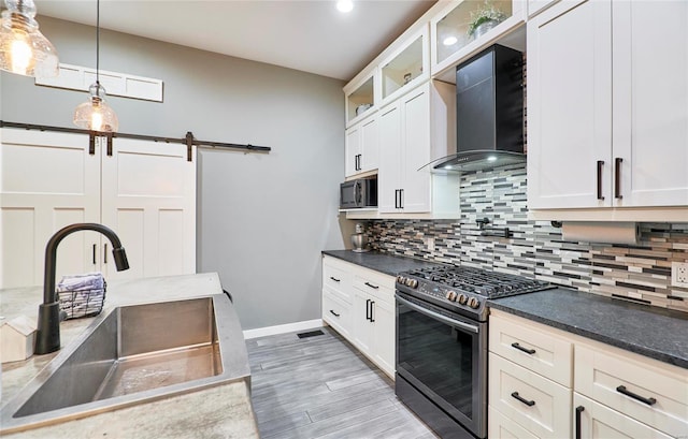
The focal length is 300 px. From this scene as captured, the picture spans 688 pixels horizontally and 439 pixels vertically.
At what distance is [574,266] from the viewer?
178 centimetres

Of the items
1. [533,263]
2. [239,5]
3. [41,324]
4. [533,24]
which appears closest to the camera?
[41,324]

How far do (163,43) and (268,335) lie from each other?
319 centimetres

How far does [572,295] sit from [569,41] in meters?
1.32

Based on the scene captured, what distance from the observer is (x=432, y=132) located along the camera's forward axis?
2391 mm

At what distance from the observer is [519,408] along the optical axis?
143 centimetres

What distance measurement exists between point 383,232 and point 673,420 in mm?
2786

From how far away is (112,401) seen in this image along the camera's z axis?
691 millimetres

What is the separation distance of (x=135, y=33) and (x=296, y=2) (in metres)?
1.63

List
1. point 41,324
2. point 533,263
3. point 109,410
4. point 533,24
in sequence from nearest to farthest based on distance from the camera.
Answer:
point 109,410 < point 41,324 < point 533,24 < point 533,263

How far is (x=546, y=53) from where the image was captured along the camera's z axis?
5.21 ft

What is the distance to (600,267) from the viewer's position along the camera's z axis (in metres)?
1.67

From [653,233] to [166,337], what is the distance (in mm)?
2430

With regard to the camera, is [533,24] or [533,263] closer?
[533,24]

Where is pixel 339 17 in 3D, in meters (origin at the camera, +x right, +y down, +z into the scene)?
(-0.04, -1.73, 2.59)

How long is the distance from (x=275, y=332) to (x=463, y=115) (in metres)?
2.88

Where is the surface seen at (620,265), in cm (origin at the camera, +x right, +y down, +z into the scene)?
(146, 24, 159)

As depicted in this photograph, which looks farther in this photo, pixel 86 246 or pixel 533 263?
pixel 86 246

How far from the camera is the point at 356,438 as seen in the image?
72.7 inches

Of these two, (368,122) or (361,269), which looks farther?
(368,122)

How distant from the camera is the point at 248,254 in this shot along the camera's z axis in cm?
332

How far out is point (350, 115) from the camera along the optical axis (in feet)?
12.3

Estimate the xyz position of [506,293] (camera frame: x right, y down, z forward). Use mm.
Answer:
(890, 405, 1650)
